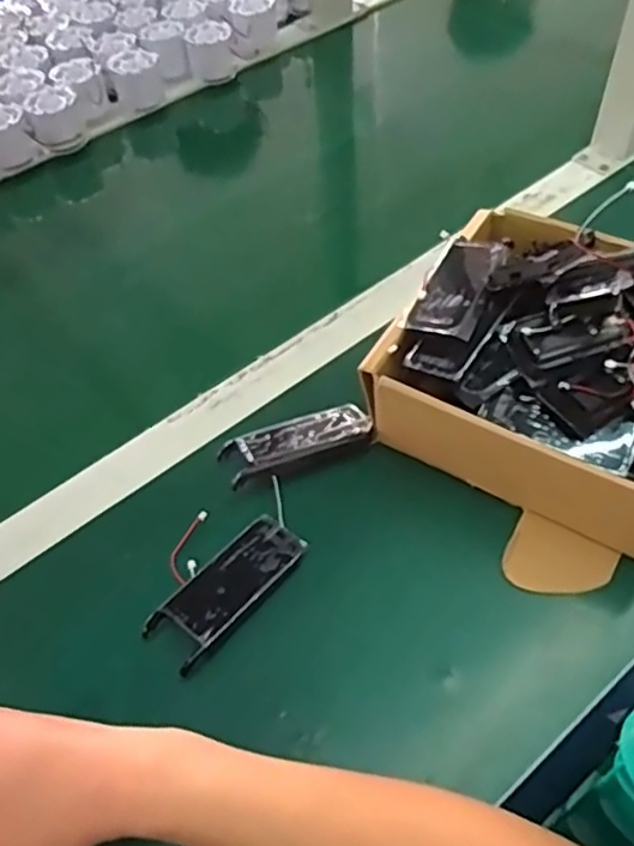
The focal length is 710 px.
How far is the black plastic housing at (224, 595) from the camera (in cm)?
44.6
